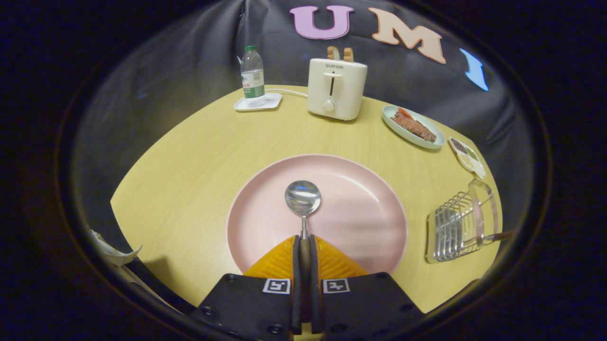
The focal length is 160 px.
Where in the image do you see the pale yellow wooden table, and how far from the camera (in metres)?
[189, 161], 0.256 metres

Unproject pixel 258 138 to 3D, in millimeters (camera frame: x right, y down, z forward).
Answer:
(-101, -92, 303)

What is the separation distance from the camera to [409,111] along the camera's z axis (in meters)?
0.40

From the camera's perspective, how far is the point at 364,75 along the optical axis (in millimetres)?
252

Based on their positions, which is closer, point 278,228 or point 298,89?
point 278,228

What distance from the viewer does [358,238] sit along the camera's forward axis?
169mm

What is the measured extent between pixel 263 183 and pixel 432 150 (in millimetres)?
416

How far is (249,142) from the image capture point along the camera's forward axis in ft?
0.96

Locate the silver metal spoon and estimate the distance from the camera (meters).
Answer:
[303, 198], 0.196 meters

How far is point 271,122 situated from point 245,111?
0.414 feet

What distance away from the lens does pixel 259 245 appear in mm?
158

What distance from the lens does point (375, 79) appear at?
497mm

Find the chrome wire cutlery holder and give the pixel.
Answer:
[458, 227]

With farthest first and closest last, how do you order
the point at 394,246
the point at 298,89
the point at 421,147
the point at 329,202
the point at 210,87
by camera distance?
the point at 210,87
the point at 298,89
the point at 421,147
the point at 329,202
the point at 394,246

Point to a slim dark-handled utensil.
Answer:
(493,237)

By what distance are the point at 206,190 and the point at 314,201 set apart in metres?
0.18

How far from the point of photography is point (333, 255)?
0.342 feet

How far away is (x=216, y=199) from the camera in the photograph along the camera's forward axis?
20.6 cm

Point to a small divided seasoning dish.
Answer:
(468, 157)

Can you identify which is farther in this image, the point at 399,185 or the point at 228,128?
the point at 228,128

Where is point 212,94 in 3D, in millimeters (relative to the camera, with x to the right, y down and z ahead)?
(-528, -527, 629)

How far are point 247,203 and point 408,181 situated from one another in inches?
10.40

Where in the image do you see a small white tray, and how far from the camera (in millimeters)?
(258, 102), 400 millimeters
